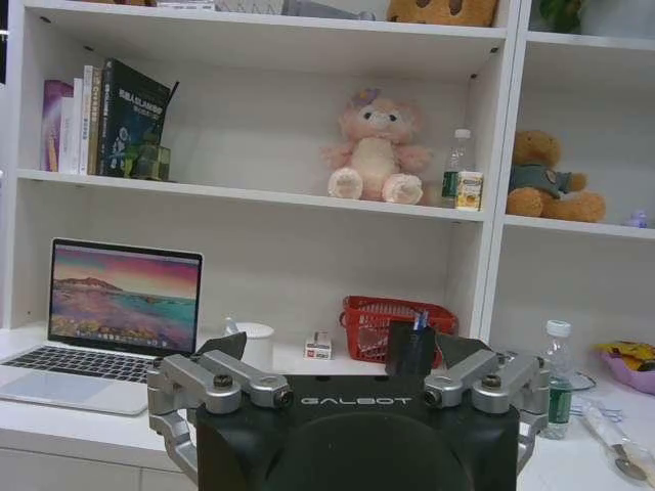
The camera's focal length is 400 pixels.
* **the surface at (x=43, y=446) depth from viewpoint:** 49.5 cm.
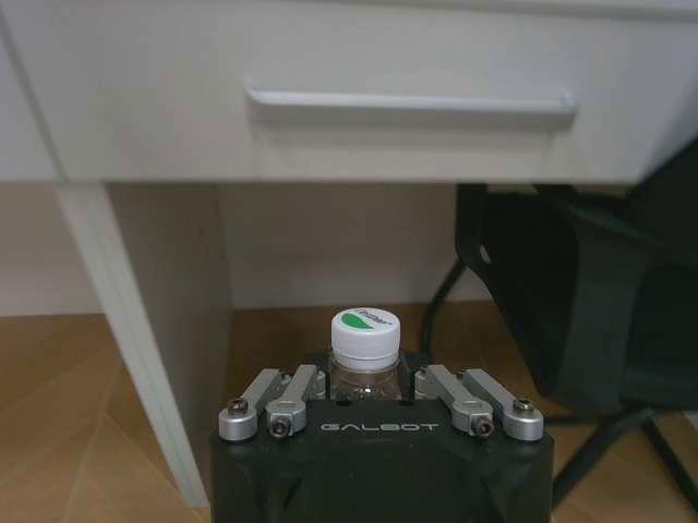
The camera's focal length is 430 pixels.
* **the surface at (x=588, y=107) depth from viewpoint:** 31.2 cm.
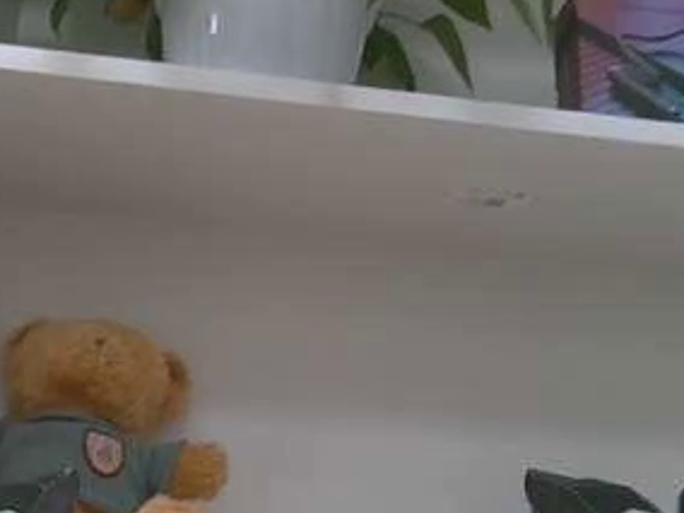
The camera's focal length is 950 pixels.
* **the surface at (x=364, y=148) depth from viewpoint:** 69.0 cm.
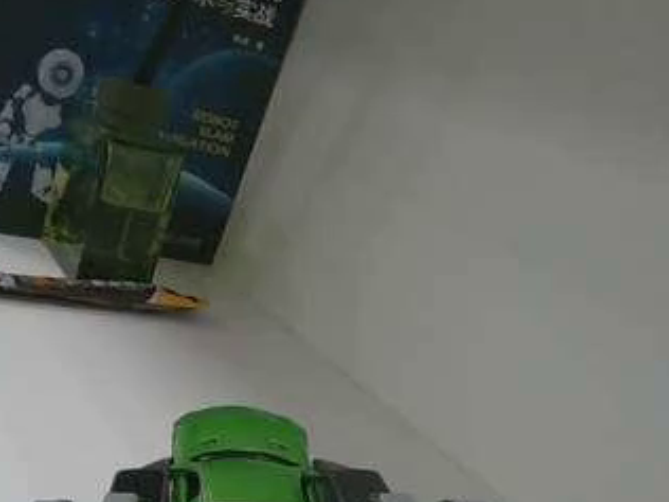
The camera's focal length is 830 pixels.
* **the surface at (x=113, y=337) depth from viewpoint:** 40.4 cm.
